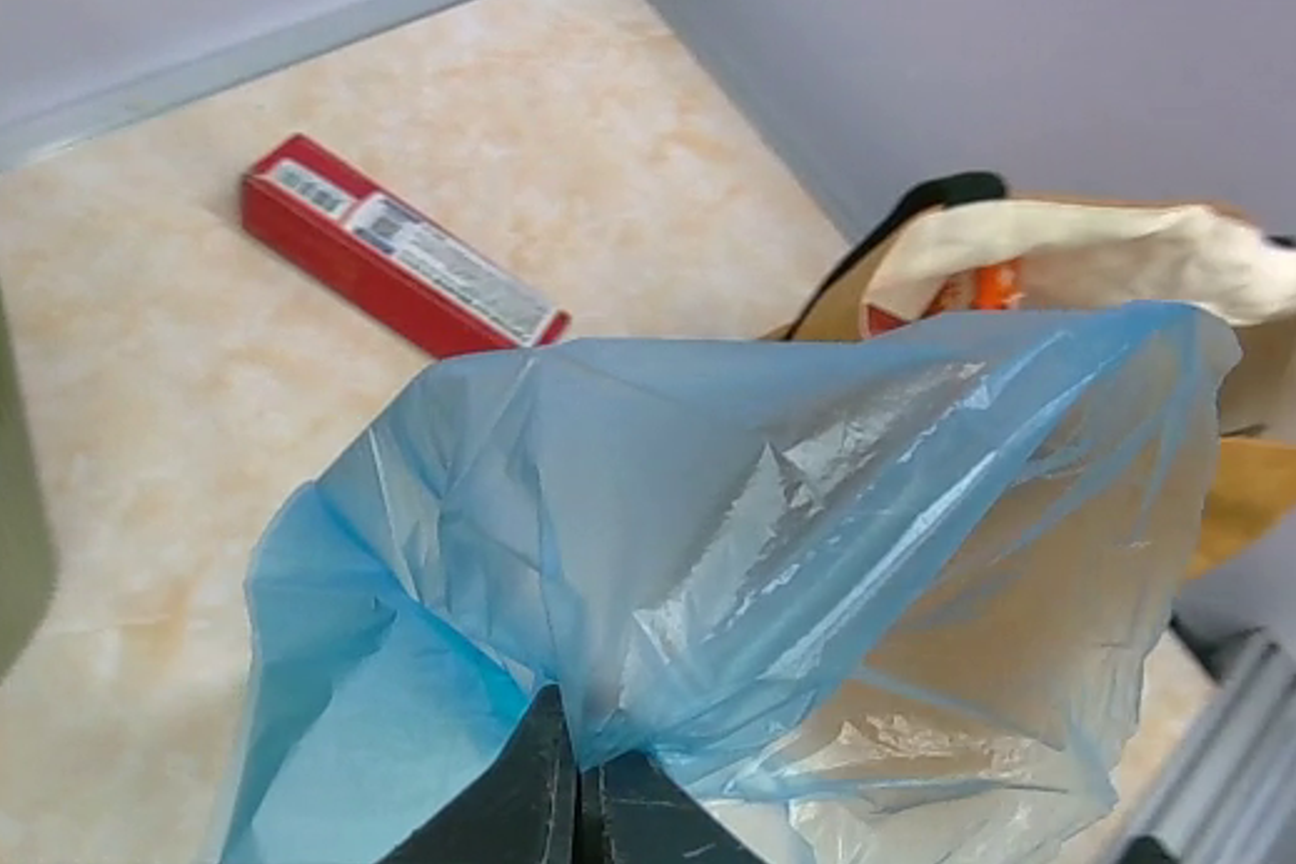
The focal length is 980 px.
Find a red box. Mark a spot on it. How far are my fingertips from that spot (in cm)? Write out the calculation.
Where the fingertips would meet: at (580, 706), depth ≈ 14.9 cm
Red box: at (343, 228), depth ≈ 52.2 cm
Ahead = object depth - fingertip depth = 52.2 - 14.9 = 37.3 cm
Right of the fingertips ≈ -12.5 cm
Down from the fingertips ≈ -20.8 cm
Total distance = √(ahead² + right² + down²) = √(37.3² + (-12.5)² + (-20.8)²) = 44.5 cm
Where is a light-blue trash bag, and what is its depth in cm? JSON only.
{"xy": [857, 580], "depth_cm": 12.6}
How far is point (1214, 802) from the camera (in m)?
0.660
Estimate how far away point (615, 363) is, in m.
0.155
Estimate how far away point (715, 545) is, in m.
0.130
